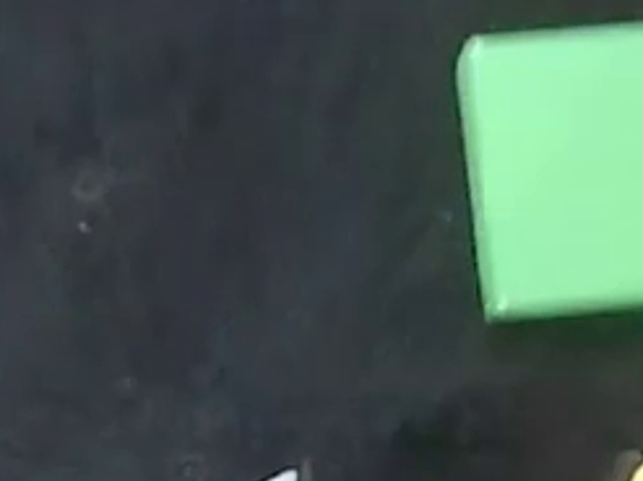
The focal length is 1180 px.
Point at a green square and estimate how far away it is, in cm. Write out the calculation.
Pixel: (613, 157)
Edge pixels: (602, 26), (628, 309)
Size in pixels = sqrt((628 - 602)**2 + (309 - 26)**2) = 284 px
True size ~ 3.5 cm
Depth = focal length * true size / size in pixels = 1180 * 3.5 / 284 = 14.5 cm
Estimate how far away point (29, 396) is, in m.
0.15
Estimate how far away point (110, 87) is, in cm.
15.3
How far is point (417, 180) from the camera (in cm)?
15.4
